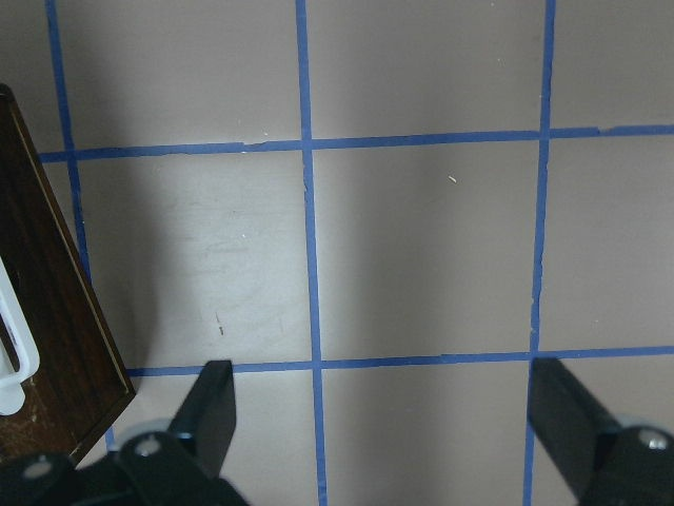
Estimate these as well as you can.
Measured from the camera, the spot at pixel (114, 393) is 501 mm away.
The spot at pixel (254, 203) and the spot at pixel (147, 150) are 117 mm apart.
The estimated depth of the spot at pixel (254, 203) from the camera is 502 mm.
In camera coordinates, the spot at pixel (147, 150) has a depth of 491 mm.
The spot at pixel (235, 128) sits 487 mm from the camera.
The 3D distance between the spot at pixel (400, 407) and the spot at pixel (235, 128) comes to 347 mm.
